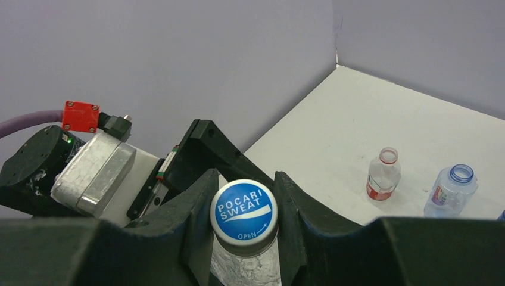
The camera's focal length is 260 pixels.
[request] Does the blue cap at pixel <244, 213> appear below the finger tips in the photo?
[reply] yes
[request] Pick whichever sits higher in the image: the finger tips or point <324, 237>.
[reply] the finger tips
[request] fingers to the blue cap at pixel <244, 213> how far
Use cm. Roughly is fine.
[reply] 4
